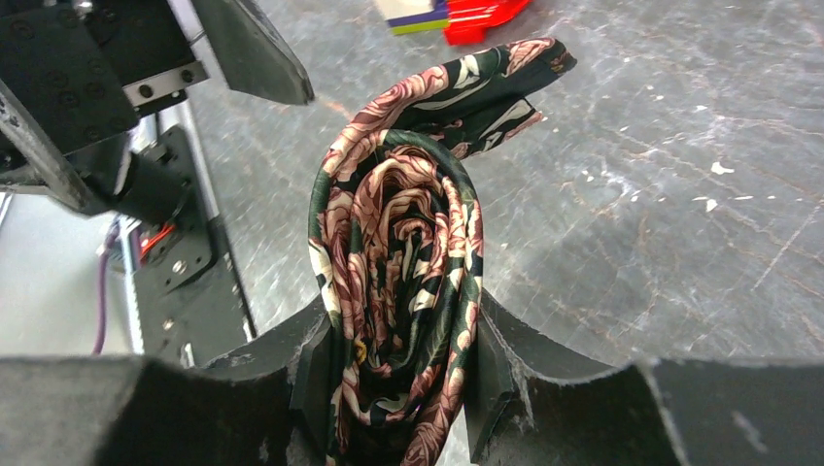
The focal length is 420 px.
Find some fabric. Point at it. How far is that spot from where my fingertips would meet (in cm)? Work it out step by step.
Where the fingertips would meet: pixel (405, 281), depth ≈ 15.0 cm
Fabric: pixel (395, 227), depth ≈ 11.9 cm
Forward = object depth - fingertip depth = 11.9 - 15.0 = -3.1 cm
Right of the fingertips ≈ -0.2 cm
Down from the fingertips ≈ -1.9 cm
Total distance = sqrt(forward^2 + right^2 + down^2) = sqrt((-3.1)^2 + (-0.2)^2 + (-1.9)^2) = 3.6 cm
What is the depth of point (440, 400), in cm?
9.6
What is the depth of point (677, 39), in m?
0.299
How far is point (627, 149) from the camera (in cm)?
28.7
